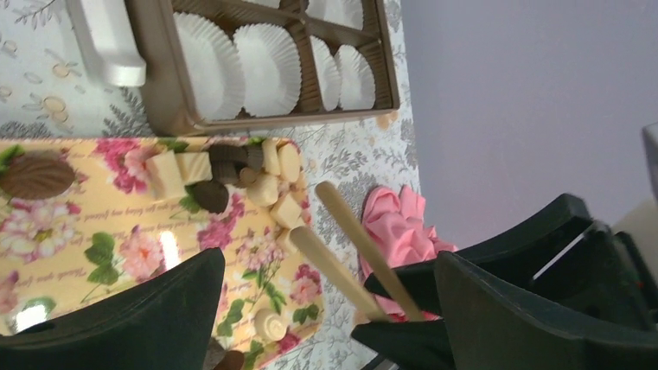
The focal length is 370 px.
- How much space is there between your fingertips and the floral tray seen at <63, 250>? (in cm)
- 19.3 cm
